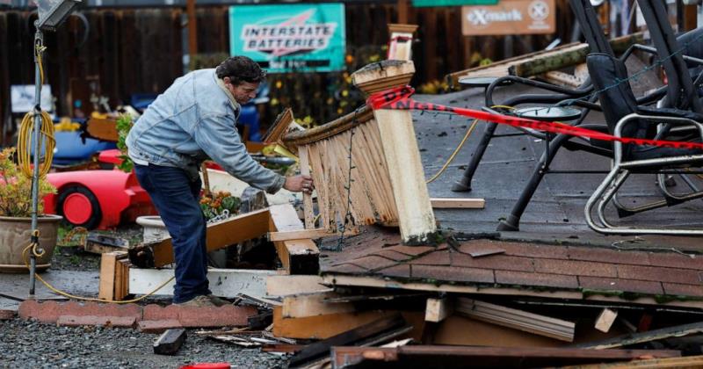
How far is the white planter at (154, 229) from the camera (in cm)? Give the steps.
Endpoints: (147, 215), (156, 241)
Real size ≈ 23.3 cm
Size in the image = √((156 − 147)² + (241 − 215)²) = 28 px
Focal length ≈ 1960 px
Distance = focal length × real size ÷ size in the image = 1960 × 23.3 ÷ 28 = 1631.0 cm
